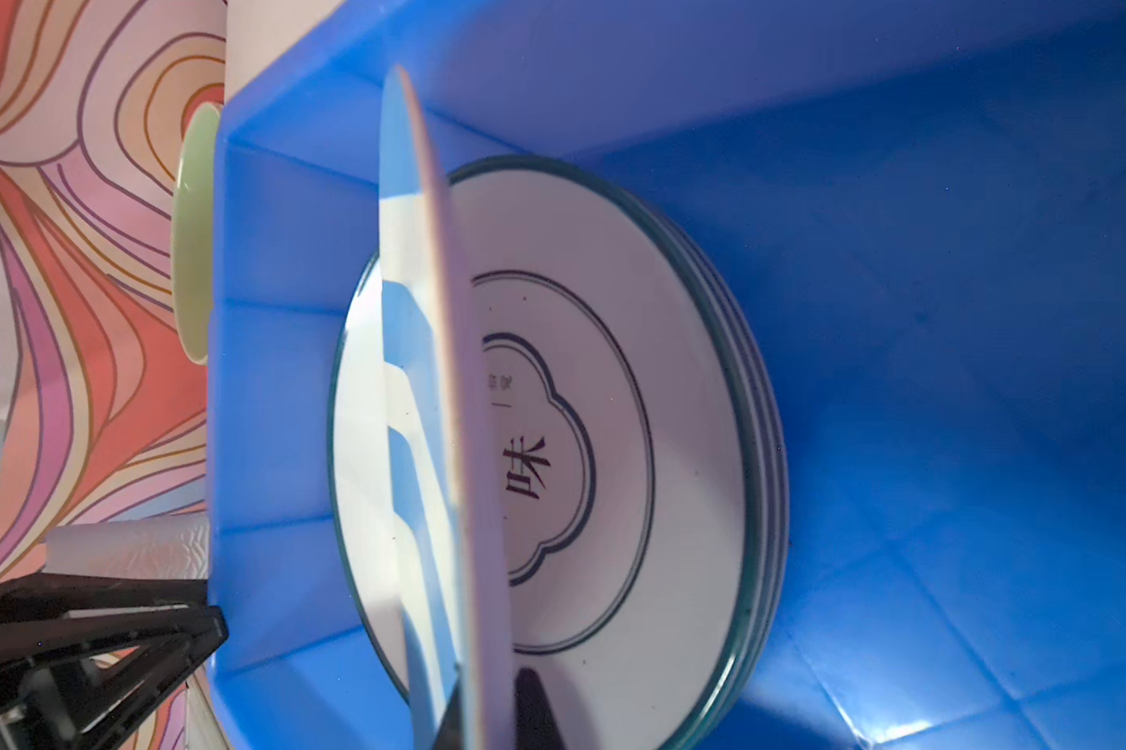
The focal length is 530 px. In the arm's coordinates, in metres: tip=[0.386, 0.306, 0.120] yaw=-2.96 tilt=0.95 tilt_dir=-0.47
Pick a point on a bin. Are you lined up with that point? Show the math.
Bin: pixel (953, 127)
Spot straight below the gripper: (631, 633)
Gap right in the image: about 0.054 m
Gap up in the image: about 0.108 m
Image right, in the arm's axes = (cos(yaw), sin(yaw)) = (cos(-2.96), sin(-2.96)) = (-0.984, -0.181)
Image up, in the arm's axes = (-sin(yaw), cos(yaw)) = (0.181, -0.984)
Move = gap right * image right + gap up * image up = 0.054 * (-0.984, -0.181) + 0.108 * (0.181, -0.984) = (-0.034, -0.116) m
Target = tip + move = (0.386, 0.306) + (-0.034, -0.116) = (0.352, 0.190) m
Distance to move = sqrt((-0.034)^2 + (-0.116)^2) = 0.121 m
Lined up (within 0.02 m)? 0.121 >= 0.02, so no
